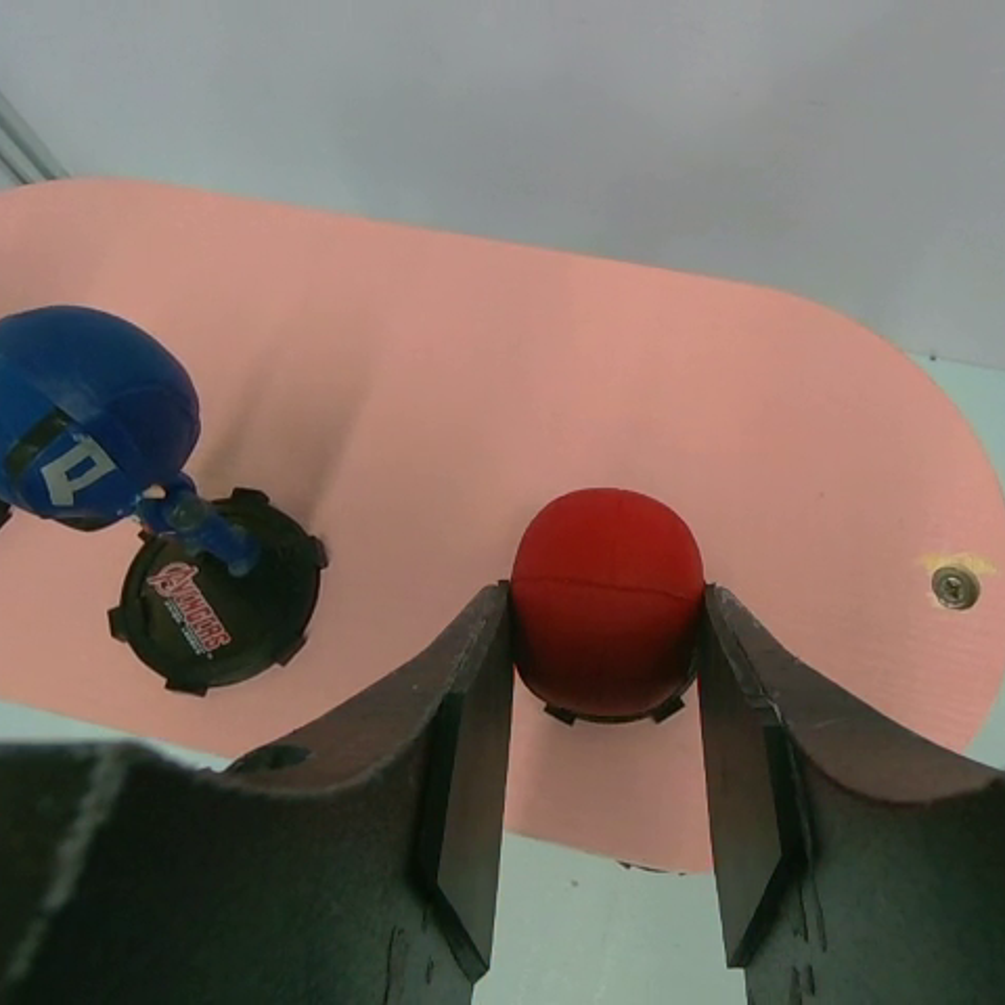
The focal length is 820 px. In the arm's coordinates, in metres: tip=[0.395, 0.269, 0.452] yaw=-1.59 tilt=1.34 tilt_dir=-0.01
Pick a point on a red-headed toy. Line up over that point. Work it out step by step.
Red-headed toy: at (606, 585)
Going straight down, the gripper lands at: (608, 600)
Gap right in the image: about 0.001 m
Gap up in the image: about -0.001 m
Image right, in the arm's axes = (cos(yaw), sin(yaw)) = (cos(-1.59), sin(-1.59)) = (-0.019, -1.000)
Image up, in the arm's axes = (-sin(yaw), cos(yaw)) = (1.000, -0.019)
Move = gap right * image right + gap up * image up = 0.001 * (-0.019, -1.000) + (-0.001) * (1.000, -0.019) = (-0.001, -0.001) m
Target = tip + move = (0.395, 0.269) + (-0.001, -0.001) = (0.394, 0.268) m
Length of the move = sqrt((-0.001)^2 + (-0.001)^2) = 0.001 m
Already lined up (within 0.02 m)? 0.001 < 0.02, so yes
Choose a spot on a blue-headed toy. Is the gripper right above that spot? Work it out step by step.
Blue-headed toy: at (63, 432)
Going straight down, the gripper lands at: (608, 600)
Gap right in the image: about -0.101 m
Gap up in the image: about 0.029 m
Image right, in the arm's axes = (cos(yaw), sin(yaw)) = (cos(-1.59), sin(-1.59)) = (-0.019, -1.000)
Image up, in the arm's axes = (-sin(yaw), cos(yaw)) = (1.000, -0.019)
Move = gap right * image right + gap up * image up = -0.101 * (-0.019, -1.000) + 0.029 * (1.000, -0.019) = (0.031, 0.100) m
Target = tip + move = (0.395, 0.269) + (0.031, 0.100) = (0.426, 0.369) m
Length of the move = sqrt(0.031^2 + 0.100^2) = 0.105 m
Lined up (within 0.02 m)? 0.105 >= 0.02, so no
